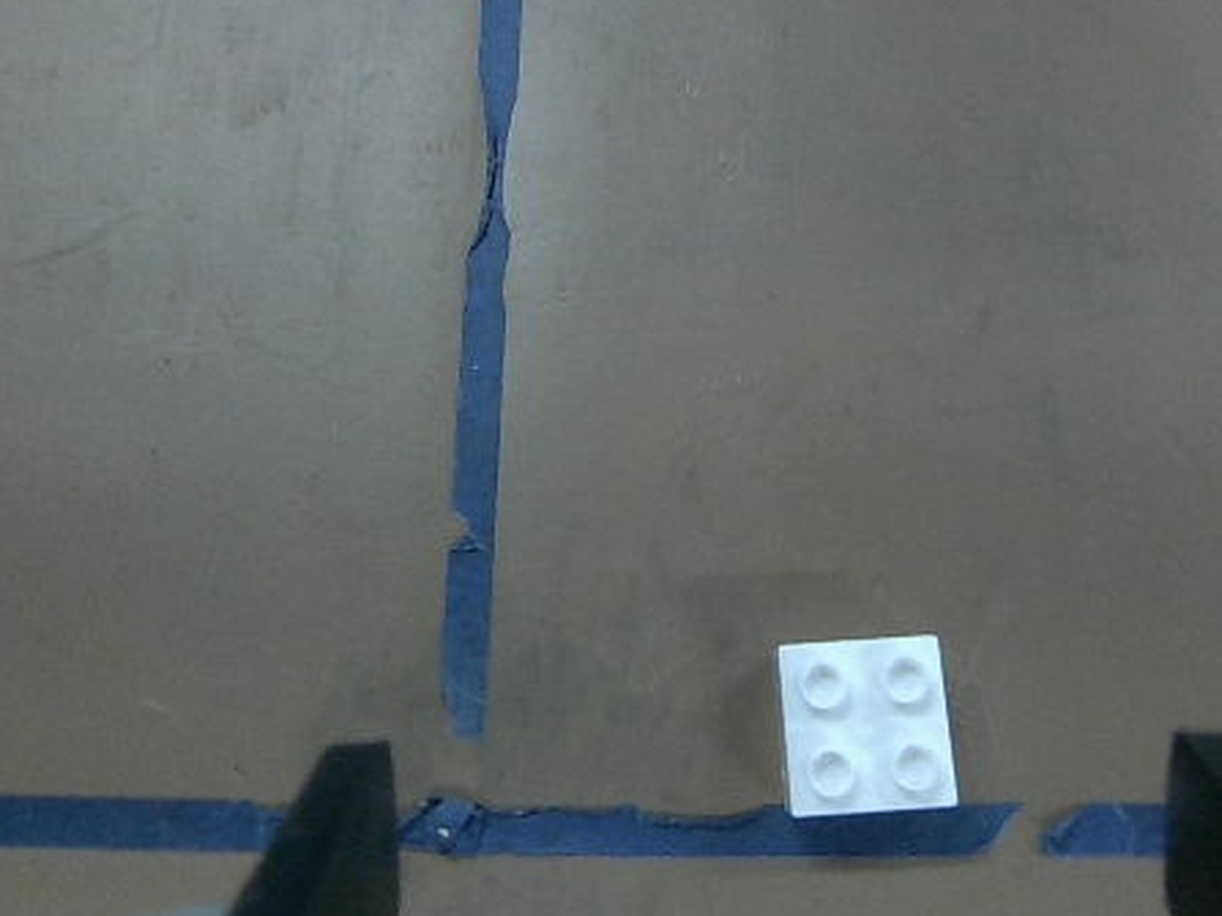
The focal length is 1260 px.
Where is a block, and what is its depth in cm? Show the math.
Location: (867, 701)
Edge pixels: (861, 642), (873, 811)
Apparent size = √((873 - 861)² + (811 - 642)²) = 169 px
Actual size ≈ 3.1 cm
Depth = focal length · actual size / apparent size = 1260 · 3.1 / 169 = 23.1 cm
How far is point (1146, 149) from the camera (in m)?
0.300
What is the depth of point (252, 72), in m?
0.313
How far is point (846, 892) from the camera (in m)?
0.253
